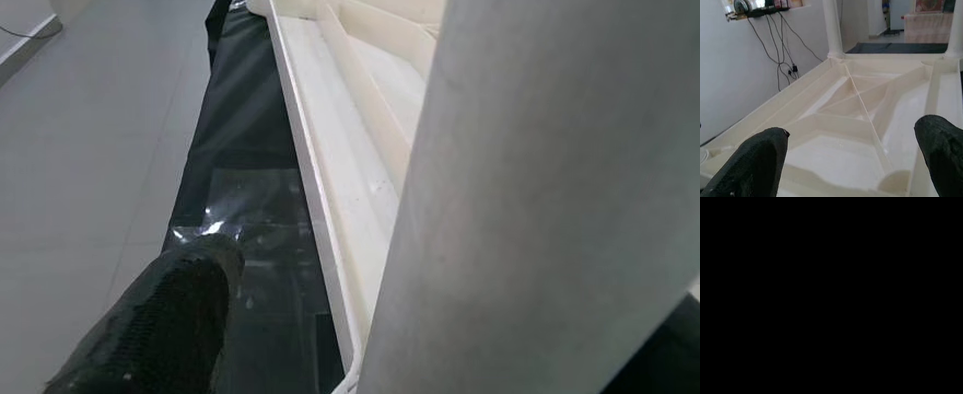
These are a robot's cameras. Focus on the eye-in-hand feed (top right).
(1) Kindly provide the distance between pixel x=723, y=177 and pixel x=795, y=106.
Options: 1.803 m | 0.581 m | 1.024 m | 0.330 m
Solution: 0.330 m
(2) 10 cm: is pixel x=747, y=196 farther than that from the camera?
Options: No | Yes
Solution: No
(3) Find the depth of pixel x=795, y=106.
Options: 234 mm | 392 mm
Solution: 392 mm
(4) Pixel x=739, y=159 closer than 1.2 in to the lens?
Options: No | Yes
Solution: No
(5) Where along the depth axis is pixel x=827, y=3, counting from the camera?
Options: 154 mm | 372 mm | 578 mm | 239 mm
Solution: 578 mm
